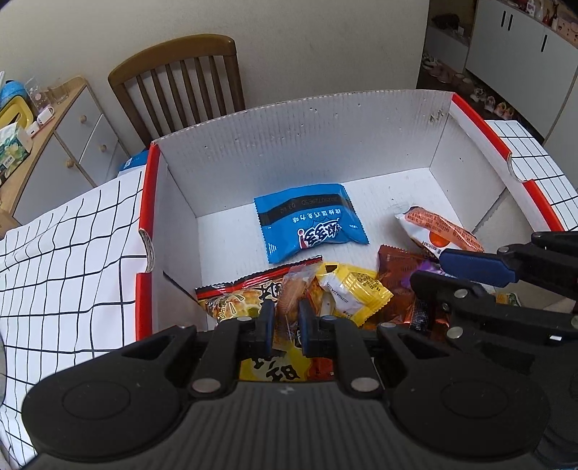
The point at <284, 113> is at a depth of 194 millimeters.
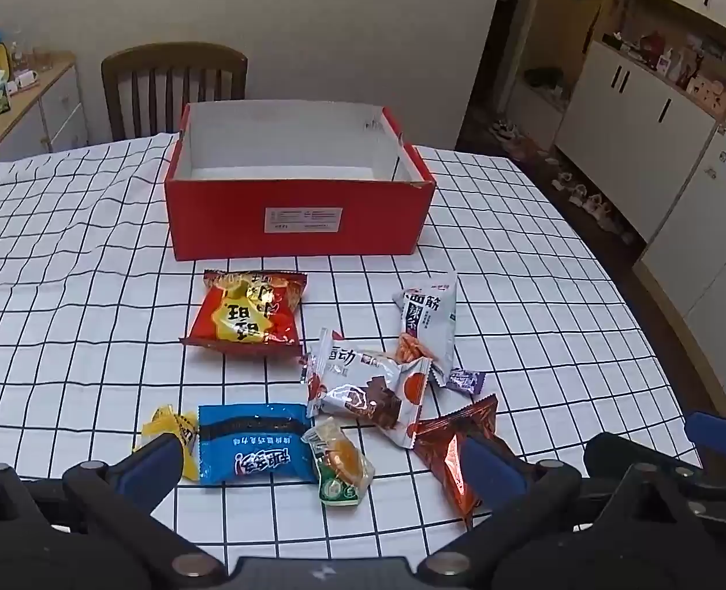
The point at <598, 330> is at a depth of 502 millimeters.
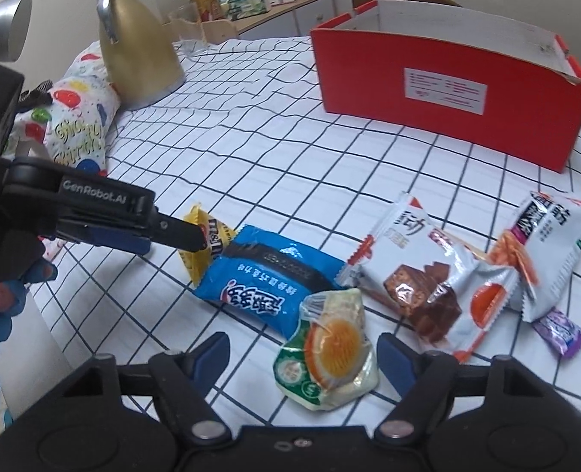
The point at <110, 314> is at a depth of 238 millimeters.
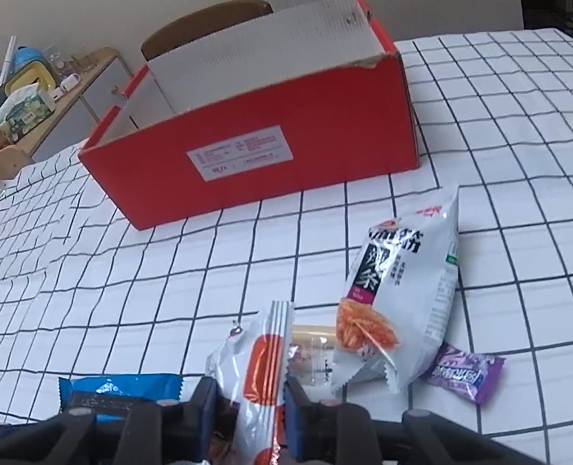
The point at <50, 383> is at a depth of 287 millimeters.
